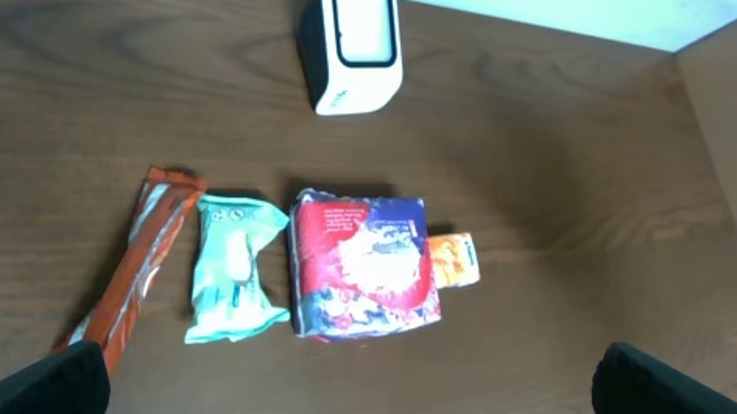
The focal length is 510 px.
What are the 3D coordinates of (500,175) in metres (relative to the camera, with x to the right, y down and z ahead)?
(0.167, -0.041, 0.646)

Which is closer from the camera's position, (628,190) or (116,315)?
(116,315)

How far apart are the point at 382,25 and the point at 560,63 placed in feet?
1.31

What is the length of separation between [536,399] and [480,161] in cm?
28.3

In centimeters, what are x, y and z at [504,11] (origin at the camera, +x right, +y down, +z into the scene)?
(19.4, -28.1, 72.3)

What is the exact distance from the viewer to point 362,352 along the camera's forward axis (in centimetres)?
48.4

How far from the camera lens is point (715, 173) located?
94.7 centimetres

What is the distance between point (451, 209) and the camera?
0.59 metres

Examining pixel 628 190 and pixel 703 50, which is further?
pixel 703 50

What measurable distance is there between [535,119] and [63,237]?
592mm

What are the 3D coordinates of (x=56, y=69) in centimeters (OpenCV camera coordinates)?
(-26.0, -11.5, 40.5)

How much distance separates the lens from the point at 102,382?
9.4 cm

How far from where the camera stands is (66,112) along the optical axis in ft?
1.31

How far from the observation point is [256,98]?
1.623 ft

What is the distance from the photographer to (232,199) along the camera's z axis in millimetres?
429

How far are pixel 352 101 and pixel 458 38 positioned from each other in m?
0.24

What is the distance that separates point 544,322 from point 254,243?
380mm

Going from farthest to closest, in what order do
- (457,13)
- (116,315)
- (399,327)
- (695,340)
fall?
1. (695,340)
2. (457,13)
3. (399,327)
4. (116,315)

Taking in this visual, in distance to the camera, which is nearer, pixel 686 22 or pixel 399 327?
pixel 399 327

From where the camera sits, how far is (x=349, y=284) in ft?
1.40

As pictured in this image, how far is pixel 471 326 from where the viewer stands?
55.9 cm

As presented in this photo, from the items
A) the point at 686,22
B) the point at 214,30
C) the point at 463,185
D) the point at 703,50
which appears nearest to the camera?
the point at 214,30

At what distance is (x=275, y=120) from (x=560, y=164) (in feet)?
1.38
